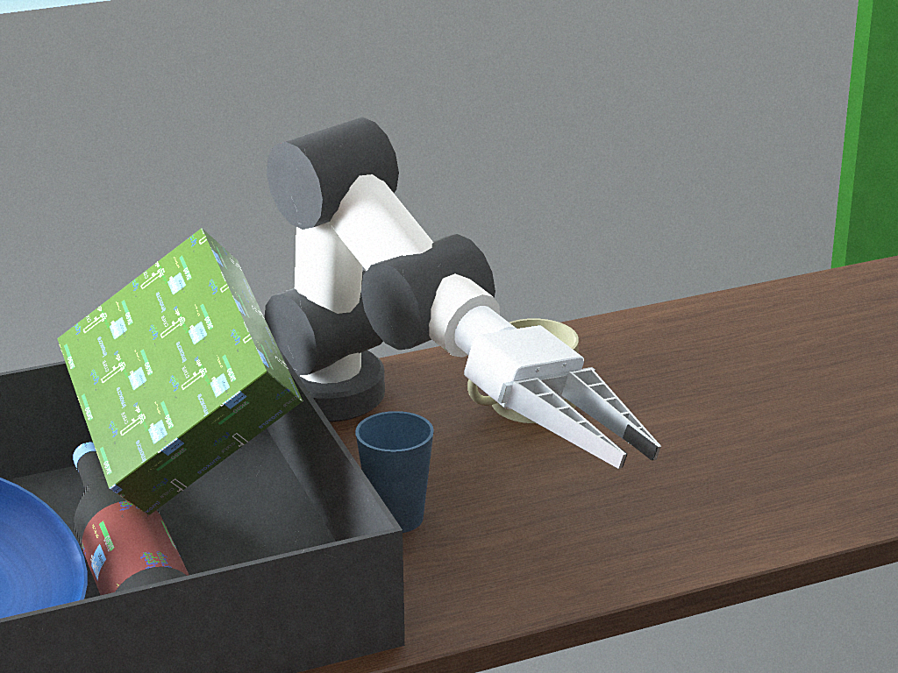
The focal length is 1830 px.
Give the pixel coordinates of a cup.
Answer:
(397, 462)

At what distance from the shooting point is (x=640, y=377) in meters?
1.999

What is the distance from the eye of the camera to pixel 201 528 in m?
1.739

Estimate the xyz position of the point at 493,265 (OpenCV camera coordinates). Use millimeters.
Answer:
(106, -169, 4381)

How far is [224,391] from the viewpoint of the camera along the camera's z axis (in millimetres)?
1580

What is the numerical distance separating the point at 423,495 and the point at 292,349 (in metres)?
0.259

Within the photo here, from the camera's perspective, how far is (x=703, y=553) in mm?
1704

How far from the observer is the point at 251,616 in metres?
1.507

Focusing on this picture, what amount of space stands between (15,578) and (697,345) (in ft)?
2.768

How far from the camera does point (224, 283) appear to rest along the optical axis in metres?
1.646

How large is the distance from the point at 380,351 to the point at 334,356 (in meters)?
2.115

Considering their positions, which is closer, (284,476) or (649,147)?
(284,476)

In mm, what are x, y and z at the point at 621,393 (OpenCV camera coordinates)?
(185, 62, 1967)

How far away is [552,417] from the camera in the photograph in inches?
64.29

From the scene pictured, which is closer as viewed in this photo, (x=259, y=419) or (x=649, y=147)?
(x=259, y=419)

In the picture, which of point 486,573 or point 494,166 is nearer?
point 486,573

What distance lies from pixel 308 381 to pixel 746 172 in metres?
3.137

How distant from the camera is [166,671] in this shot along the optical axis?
1499 mm
